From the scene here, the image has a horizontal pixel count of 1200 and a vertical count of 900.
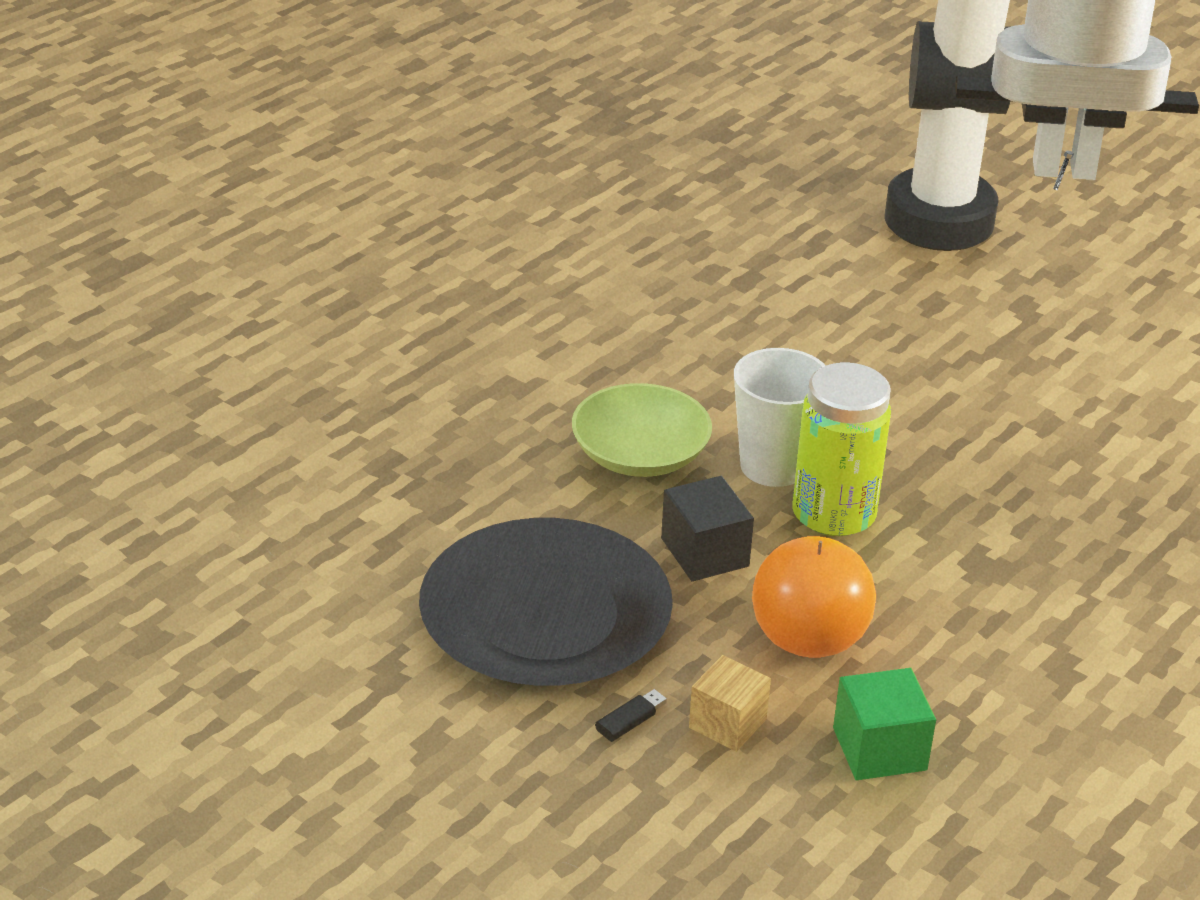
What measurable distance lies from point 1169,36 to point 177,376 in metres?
1.132

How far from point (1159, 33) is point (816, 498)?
0.941 m

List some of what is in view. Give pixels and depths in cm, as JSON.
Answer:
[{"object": "plate", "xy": [545, 601], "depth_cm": 144.6}, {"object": "cup", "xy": [771, 412], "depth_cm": 151.0}]

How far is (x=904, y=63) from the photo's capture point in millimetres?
2118

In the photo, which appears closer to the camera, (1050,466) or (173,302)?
(1050,466)

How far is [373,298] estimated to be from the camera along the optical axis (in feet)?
5.736

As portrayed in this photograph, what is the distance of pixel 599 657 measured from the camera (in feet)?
4.569

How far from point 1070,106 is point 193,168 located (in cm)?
97.9

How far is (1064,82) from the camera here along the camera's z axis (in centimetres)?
115.9

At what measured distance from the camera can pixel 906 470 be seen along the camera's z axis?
158.2cm

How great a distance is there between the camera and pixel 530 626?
1425 mm

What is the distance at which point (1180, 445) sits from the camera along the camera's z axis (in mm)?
1616

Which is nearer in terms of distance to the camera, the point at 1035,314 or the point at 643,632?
the point at 643,632

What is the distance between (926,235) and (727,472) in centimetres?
37.4

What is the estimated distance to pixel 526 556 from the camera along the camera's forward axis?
147.8 centimetres

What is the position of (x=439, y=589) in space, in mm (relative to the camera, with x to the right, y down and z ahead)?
(-110, 96, 1438)

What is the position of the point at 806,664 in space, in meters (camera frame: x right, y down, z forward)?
(0.139, 0.144, 1.408)

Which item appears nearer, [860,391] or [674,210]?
[860,391]
